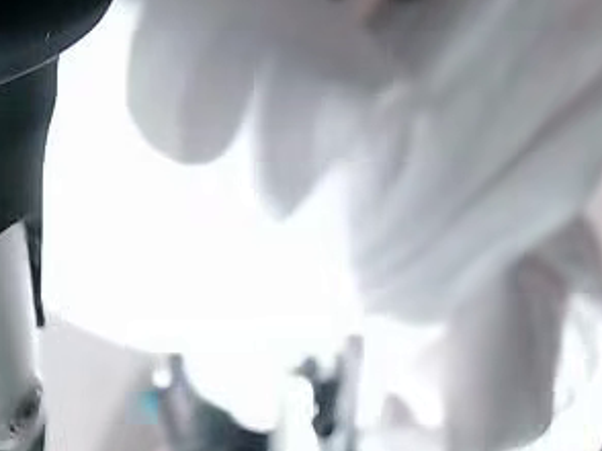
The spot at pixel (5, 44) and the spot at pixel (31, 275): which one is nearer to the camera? It's the spot at pixel (5, 44).
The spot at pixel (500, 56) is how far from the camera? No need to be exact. About 15 cm.
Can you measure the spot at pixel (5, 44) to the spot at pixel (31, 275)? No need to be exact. 4 cm
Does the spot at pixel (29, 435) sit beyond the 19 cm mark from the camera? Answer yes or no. no
